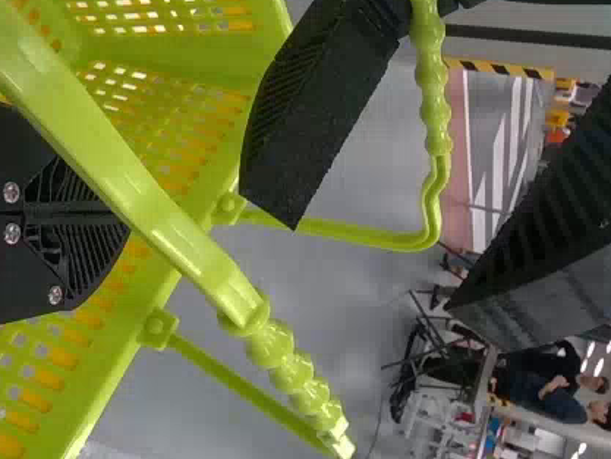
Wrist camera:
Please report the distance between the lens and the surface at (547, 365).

5.27m

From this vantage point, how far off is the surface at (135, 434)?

1.87m

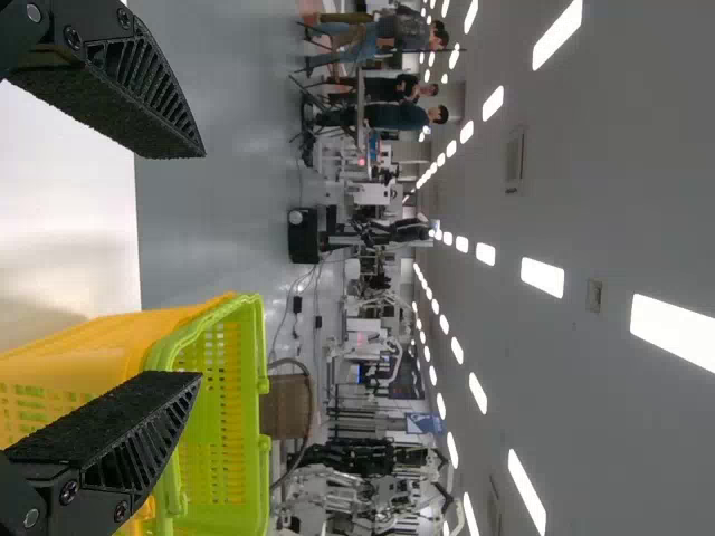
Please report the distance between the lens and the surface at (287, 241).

4.61m

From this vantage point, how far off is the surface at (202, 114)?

2.58m

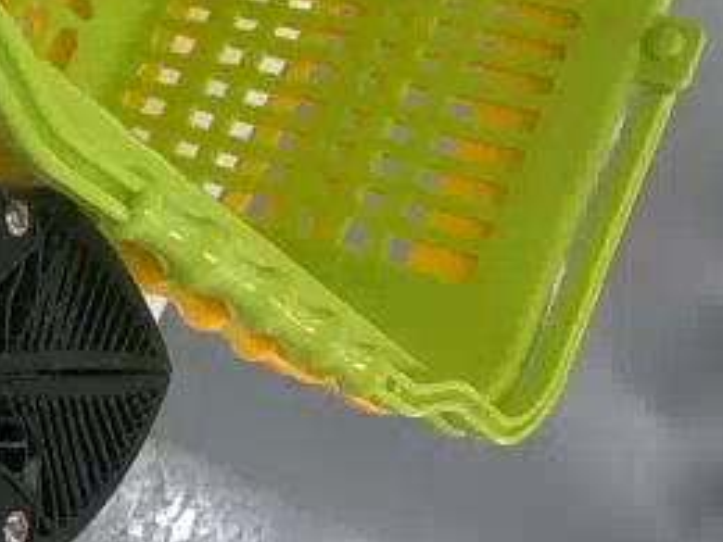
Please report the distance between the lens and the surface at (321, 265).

0.34m

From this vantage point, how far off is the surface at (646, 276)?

2.94m

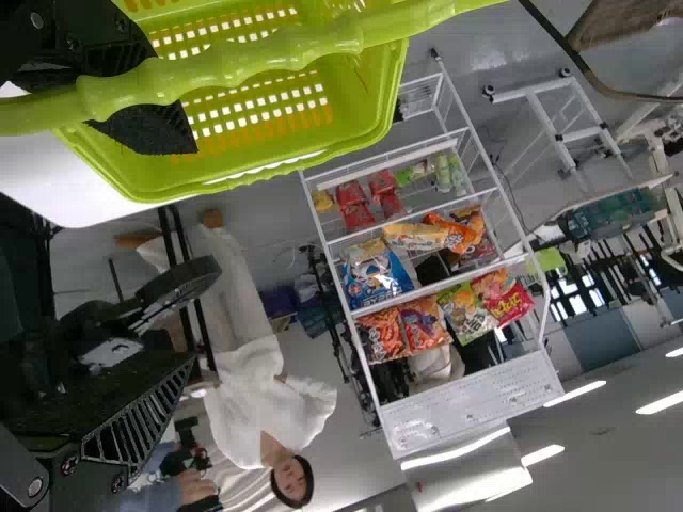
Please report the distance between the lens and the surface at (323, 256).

3.60m

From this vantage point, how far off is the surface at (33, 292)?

1.16m

